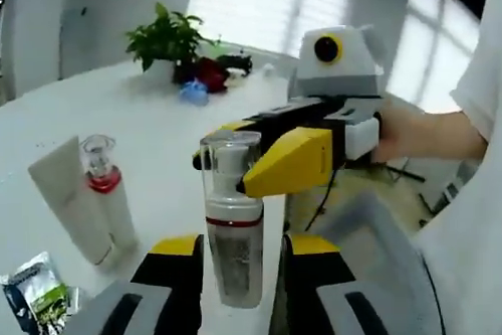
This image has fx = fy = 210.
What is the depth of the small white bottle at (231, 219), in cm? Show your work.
Actual size ≈ 2.6 cm
Opposite edges: (206, 220), (262, 218)
Size in pixels = √((262 − 206)² + (220 − 218)²) = 56 px
Distance from the camera = focal length × actual size / size in pixels = 210 × 2.6 / 56 = 9.8 cm
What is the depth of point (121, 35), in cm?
209.1
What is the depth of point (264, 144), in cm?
14.0
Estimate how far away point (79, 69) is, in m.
2.33
